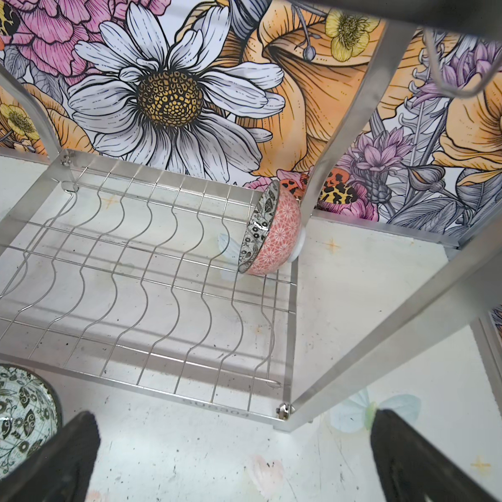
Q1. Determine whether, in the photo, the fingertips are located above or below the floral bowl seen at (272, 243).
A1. below

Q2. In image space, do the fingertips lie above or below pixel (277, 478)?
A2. above

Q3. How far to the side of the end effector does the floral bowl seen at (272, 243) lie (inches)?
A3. right: 1.7

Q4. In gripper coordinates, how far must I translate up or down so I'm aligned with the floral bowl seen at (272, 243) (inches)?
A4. down: 1.2

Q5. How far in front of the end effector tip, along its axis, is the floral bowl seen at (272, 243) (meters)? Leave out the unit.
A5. 0.221

